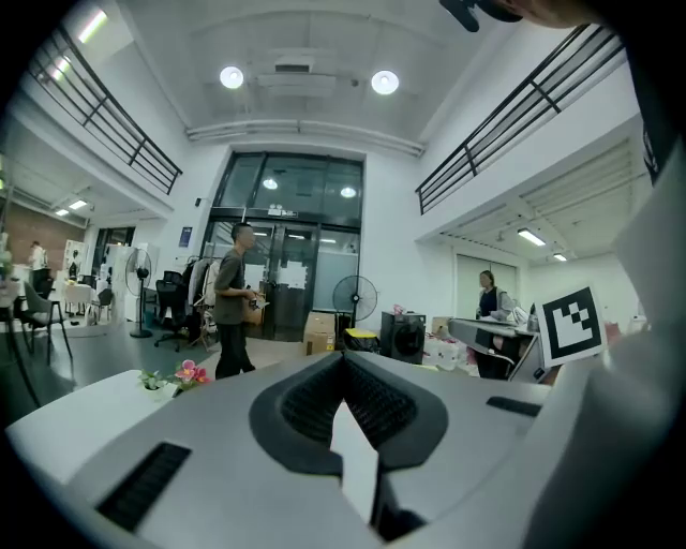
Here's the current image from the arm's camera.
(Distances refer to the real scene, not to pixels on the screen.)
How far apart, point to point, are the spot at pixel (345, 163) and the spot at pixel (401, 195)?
1.85 meters.

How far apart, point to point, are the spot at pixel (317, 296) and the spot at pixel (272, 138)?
4.42 meters.

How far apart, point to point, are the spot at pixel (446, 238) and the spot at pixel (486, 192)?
2.29 meters.

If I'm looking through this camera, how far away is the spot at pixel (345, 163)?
4.17 meters.

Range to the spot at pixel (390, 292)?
3.57 meters.

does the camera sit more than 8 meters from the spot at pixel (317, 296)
No.

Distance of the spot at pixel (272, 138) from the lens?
3.51 meters.

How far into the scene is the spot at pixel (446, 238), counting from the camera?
3.99 meters.

